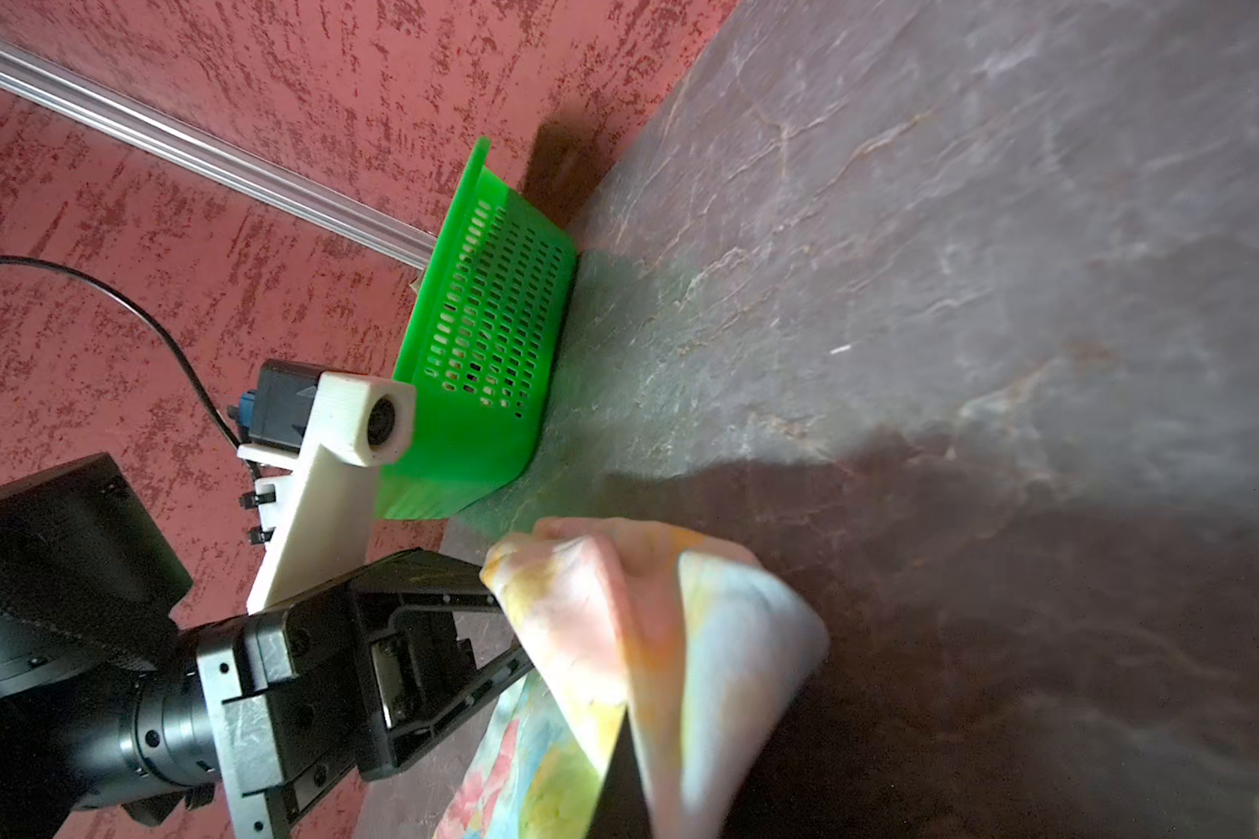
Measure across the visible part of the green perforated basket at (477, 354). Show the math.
Physical span ≈ 10.0 cm
Edges: (410, 322), (553, 354)
Span in pixels = √((553 - 410)² + (354 - 322)²) = 147 px
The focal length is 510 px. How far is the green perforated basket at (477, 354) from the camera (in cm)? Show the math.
Distance = focal length × physical span / span in pixels = 510 × 10.0 / 147 = 34.7 cm
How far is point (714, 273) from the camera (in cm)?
20.4
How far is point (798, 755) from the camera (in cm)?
10.7
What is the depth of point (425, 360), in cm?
29.7
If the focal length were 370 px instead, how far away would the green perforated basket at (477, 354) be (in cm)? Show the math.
Distance = focal length × physical span / span in pixels = 370 × 10.0 / 147 = 25.2 cm
